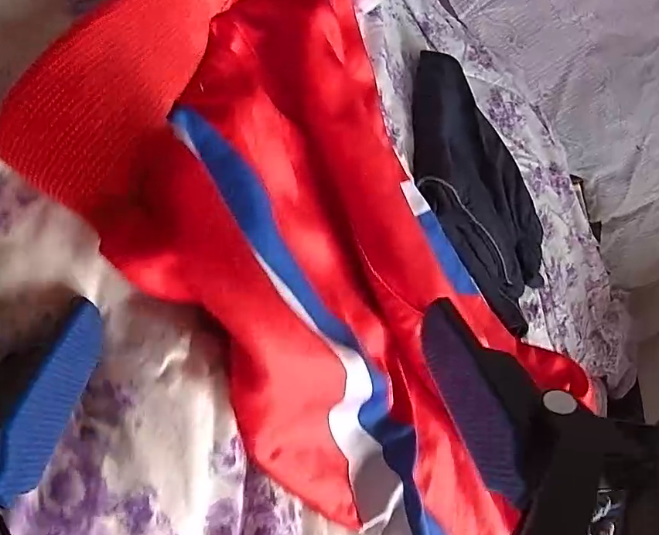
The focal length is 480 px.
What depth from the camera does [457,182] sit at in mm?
399

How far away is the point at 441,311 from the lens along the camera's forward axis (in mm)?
109

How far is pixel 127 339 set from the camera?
11.0 cm

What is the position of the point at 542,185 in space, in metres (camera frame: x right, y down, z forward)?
(0.332, -0.112, 0.675)

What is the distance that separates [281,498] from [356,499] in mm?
39

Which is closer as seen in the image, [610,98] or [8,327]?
[8,327]

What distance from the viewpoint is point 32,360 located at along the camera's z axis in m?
0.078

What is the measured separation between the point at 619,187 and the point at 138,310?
0.850m

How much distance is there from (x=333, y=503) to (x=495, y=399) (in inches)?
4.75

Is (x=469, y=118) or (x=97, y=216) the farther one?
(x=469, y=118)

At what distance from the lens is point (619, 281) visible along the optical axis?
0.885m

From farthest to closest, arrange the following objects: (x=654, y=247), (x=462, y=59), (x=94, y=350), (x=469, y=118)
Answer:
1. (x=654, y=247)
2. (x=462, y=59)
3. (x=469, y=118)
4. (x=94, y=350)

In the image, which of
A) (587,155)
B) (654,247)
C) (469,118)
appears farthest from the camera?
(654,247)

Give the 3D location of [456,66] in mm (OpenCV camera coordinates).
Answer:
(151, -220, 492)

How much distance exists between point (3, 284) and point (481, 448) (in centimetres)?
10.5

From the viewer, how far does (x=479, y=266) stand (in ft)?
1.441

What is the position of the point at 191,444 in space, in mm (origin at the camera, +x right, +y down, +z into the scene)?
(-35, 49, 118)

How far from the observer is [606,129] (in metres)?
0.671

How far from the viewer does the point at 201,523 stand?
0.118 metres

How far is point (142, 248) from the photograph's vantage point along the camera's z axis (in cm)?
10.6

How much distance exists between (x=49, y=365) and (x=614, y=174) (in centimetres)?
86.4

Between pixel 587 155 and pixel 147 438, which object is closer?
pixel 147 438

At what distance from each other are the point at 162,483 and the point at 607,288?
0.983 metres
